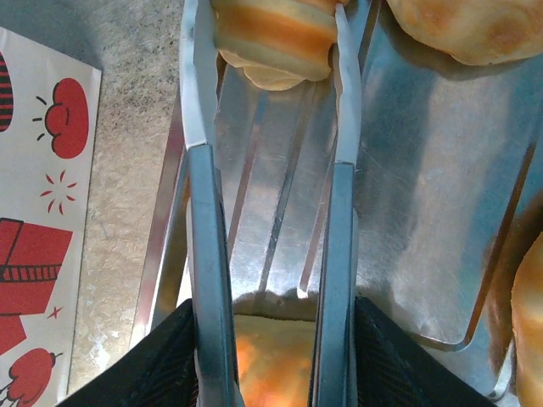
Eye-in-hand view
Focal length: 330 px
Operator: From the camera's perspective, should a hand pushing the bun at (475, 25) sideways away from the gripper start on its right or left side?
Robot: left
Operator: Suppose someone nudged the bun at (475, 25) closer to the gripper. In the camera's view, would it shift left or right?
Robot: left
